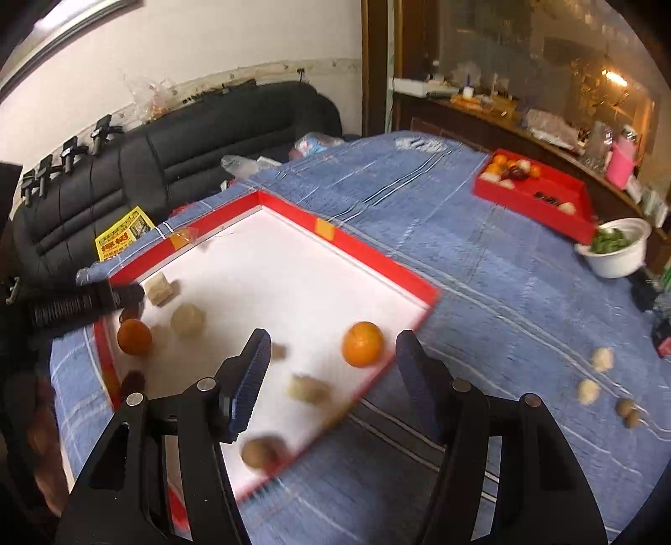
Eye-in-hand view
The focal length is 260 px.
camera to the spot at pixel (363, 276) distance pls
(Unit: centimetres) 24.3 centimetres
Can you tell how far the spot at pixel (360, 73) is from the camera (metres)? 1.206 metres
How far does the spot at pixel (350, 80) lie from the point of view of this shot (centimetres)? 120.6 centimetres
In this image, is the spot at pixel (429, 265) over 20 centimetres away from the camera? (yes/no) Yes
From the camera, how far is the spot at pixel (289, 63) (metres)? 1.009 metres
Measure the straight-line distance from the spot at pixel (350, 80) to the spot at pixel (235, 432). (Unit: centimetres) 165.5 centimetres
